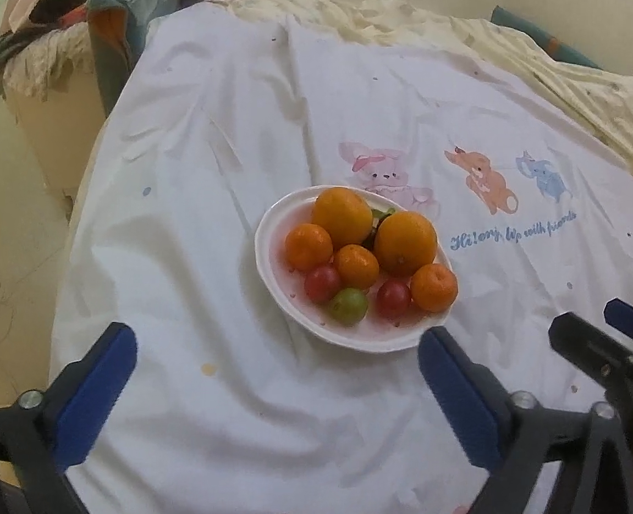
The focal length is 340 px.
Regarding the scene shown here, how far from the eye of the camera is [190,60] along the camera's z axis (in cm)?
47.0

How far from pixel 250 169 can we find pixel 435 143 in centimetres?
29.7

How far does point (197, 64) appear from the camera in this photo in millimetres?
480

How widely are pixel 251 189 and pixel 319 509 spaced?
310mm

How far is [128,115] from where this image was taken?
1.195 feet

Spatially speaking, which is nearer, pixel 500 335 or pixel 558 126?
pixel 500 335

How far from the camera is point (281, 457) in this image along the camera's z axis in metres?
0.205

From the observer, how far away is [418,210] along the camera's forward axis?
15.54 inches

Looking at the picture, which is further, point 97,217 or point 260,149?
point 260,149

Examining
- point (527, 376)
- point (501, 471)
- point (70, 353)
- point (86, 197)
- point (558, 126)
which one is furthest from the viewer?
point (558, 126)

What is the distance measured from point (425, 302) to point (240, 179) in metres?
0.232

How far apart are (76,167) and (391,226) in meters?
0.869

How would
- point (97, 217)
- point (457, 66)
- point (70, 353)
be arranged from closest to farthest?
1. point (70, 353)
2. point (97, 217)
3. point (457, 66)

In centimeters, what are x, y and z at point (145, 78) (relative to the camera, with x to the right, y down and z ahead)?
(-23.5, -24.9, 38.3)

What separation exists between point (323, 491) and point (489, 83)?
3.088 ft

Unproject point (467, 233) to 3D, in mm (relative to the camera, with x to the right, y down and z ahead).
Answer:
(184, -26, 381)

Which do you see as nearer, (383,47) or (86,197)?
(86,197)

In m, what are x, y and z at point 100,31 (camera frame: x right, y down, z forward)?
(-0.299, -0.319, 0.328)

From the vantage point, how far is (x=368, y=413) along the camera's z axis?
243mm

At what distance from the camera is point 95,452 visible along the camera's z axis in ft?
0.541

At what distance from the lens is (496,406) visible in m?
0.066

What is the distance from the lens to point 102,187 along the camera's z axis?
1.064ft

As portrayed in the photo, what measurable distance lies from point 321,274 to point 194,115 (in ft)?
0.955
